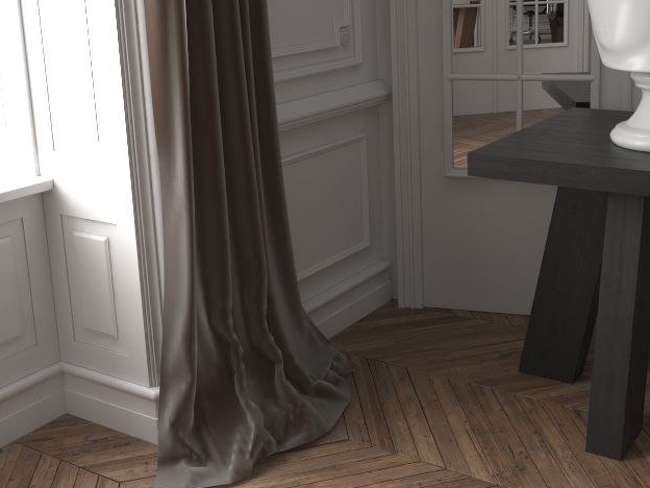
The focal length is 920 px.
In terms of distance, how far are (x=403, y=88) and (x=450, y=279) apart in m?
0.71

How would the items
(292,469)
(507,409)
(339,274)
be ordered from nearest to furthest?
(292,469)
(507,409)
(339,274)

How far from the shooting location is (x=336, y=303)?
3.15 m

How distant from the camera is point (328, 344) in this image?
114 inches

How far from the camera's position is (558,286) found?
104 inches

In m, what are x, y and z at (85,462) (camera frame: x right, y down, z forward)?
(-0.61, 0.55, 2.48)

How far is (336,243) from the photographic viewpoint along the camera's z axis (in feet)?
10.3

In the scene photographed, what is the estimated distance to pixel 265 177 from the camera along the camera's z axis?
8.53 feet

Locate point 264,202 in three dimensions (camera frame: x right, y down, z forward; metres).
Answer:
(-0.16, -0.11, 2.51)

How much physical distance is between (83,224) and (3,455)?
63cm

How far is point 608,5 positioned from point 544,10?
67 cm

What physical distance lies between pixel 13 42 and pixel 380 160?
52.9 inches

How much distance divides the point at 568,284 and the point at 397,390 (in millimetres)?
588

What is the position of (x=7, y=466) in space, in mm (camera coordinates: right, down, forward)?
(-806, 562, 2491)

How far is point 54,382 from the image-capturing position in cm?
270

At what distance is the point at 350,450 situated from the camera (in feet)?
8.04

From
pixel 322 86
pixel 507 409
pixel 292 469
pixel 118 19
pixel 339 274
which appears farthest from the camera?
pixel 339 274

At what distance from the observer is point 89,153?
242 centimetres

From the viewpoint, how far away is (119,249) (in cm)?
244

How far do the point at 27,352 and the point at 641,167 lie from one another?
170 cm

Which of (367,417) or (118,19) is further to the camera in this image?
(367,417)

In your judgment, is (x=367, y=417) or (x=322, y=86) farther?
(x=322, y=86)

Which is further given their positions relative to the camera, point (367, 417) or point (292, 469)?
point (367, 417)
